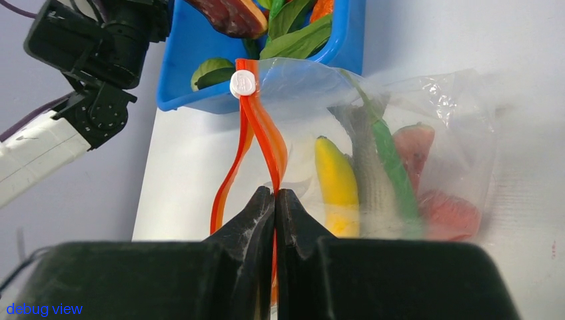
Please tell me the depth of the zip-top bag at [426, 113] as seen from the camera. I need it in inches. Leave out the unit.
13.6
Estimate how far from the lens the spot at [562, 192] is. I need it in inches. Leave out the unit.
10.2
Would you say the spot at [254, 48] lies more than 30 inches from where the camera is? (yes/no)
No.
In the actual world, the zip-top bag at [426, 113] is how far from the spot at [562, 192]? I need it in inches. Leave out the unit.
5.7
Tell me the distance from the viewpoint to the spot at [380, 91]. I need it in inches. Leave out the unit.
15.4
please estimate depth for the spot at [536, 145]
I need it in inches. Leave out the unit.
10.9
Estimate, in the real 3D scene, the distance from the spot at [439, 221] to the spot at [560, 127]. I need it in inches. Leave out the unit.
5.5
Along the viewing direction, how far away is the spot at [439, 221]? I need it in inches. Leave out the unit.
12.3
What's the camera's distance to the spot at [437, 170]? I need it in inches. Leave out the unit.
12.8
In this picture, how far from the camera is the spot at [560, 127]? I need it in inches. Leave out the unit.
10.6
